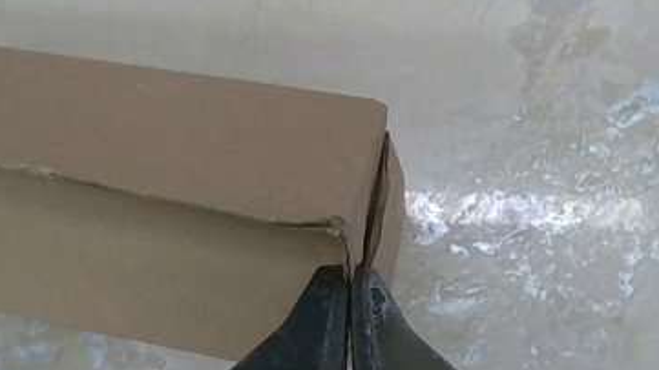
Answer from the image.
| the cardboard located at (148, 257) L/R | left |
